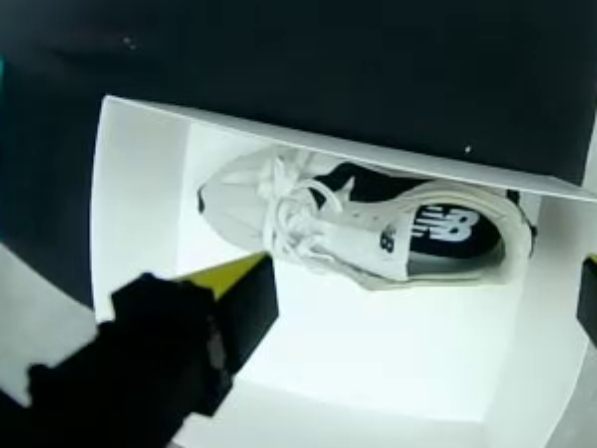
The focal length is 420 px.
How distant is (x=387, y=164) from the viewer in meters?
0.240

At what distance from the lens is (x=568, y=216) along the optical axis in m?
0.285

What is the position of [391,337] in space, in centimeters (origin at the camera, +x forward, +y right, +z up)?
(42.1, 8.8, -12.0)

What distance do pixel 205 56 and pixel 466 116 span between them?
27.4 centimetres

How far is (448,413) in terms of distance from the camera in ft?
1.414

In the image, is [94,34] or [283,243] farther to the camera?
[94,34]

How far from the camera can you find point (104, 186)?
1.059ft

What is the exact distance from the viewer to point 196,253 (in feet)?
1.510

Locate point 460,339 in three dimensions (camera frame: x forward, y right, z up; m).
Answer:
(0.403, 0.157, -0.126)

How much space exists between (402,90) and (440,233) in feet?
0.449

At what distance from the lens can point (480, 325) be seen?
0.394m

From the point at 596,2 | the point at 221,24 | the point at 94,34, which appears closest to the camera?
the point at 596,2

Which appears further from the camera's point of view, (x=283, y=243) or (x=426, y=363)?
(x=426, y=363)

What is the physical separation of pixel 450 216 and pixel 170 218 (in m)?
0.284

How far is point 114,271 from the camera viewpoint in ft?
1.178

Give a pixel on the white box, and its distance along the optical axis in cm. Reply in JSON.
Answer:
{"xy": [357, 403], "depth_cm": 45.4}

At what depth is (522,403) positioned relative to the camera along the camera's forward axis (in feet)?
1.081

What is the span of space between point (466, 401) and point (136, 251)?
37.4 centimetres
